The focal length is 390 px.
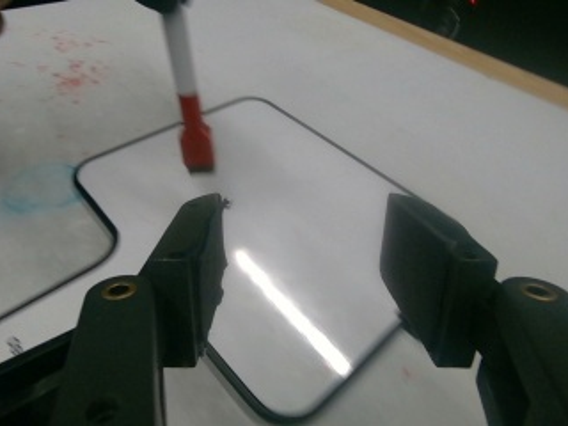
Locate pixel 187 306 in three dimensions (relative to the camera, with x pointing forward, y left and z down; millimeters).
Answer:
(76, 19, 18)

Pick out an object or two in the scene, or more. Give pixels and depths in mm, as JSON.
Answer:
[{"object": "board", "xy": [288, 267], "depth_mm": 202}]

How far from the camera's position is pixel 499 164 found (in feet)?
0.941

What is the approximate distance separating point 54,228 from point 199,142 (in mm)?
97

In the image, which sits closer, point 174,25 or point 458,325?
point 458,325

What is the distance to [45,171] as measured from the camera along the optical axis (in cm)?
23.9

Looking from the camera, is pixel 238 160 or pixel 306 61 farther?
pixel 306 61

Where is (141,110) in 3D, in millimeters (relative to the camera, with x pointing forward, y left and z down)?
(294, 111, -79)

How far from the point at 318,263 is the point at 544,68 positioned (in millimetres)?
1698

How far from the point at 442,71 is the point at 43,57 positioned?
0.376 meters

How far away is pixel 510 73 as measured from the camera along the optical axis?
0.423m

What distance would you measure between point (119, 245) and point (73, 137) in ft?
0.369

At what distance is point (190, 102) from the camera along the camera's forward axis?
0.595 feet

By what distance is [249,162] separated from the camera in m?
0.258

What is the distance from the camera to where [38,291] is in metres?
0.182

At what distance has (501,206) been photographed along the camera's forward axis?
254 millimetres

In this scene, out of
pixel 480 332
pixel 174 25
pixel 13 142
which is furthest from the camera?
pixel 13 142

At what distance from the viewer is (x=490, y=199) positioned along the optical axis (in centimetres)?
25.8
